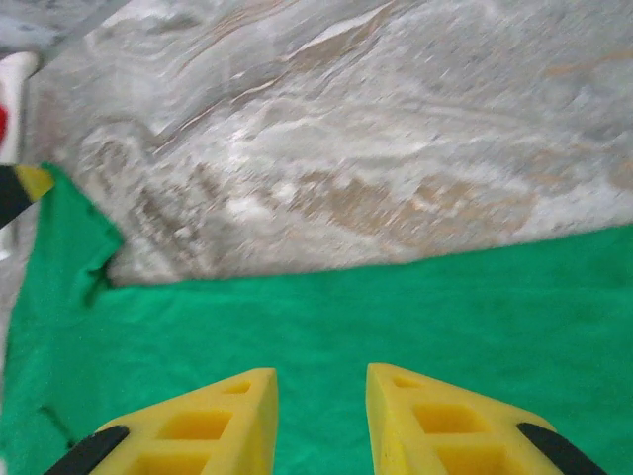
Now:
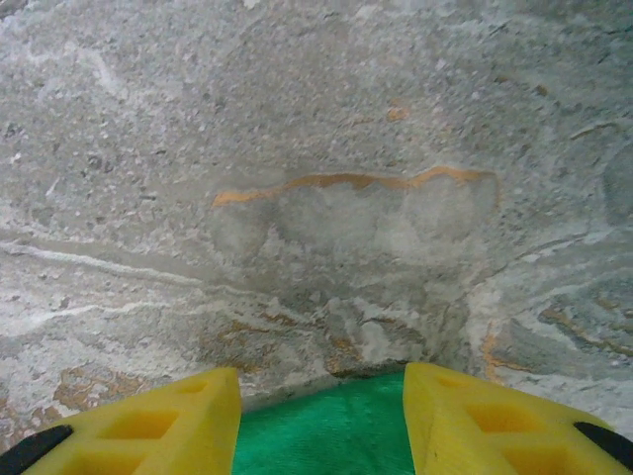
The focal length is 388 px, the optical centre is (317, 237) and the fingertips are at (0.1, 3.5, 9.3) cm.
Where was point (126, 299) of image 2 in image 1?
[473, 134]
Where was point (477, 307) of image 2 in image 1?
out of view
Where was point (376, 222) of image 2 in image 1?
out of view
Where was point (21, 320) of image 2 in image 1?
[407, 148]
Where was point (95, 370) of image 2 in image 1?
[443, 178]
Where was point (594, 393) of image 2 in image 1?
out of view
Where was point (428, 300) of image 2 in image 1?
out of view
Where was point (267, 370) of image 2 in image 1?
[560, 183]
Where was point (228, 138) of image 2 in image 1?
[563, 35]
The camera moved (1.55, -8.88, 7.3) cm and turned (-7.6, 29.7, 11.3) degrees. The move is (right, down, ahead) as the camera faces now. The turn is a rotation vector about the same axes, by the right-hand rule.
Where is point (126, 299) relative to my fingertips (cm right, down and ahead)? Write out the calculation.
Match in image 1: (473, 134)
Lens distortion: small
Corrected for the turn = (473, 134) rotated by (7.6, -29.7, -11.3) degrees = (239, 74)
Disparity in y = 74 - 299 = -225 px
Pixels from centre = 74 - 237 = -163 px
Depth = (focal length * move down - pixels from centre * move ahead) / disparity = (388 * (-8.88) - (-163) * 7.3) / (-225) = (-3445.44 - (-1189.9)) / (-225) = -2255.54 / (-225) = 10.0 cm
Right of the camera = (x - centre x) * depth / focal length = (126 - 317) * 10.0 / 388 = -4.9 cm
Down from the camera = (y - centre y) * depth / focal length = (299 - 237) * 10.0 / 388 = 1.6 cm
From the fingertips = (right, down, depth) - fingertips = (-4.9, 1.6, 10.0) - (0.1, 3.5, 9.3) = (-5.0, -1.9, 0.7) cm
Would the fingertips close on that exact spot? no
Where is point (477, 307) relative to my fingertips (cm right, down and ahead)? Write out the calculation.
Match in image 1: out of view, so can't triangulate
Depth ~ 9.5 cm
Right of the camera = (x - centre x) * depth / focal length = (477 - 317) * 9.5 / 388 = 3.9 cm
Down from the camera = (y - centre y) * depth / focal length = (307 - 237) * 9.5 / 388 = 1.7 cm
From the fingertips = (right, down, depth) - fingertips = (3.9, 1.7, 9.5) - (0.1, 3.5, 9.3) = (3.8, -1.8, 0.2) cm
Would the fingertips close on that exact spot? maybe
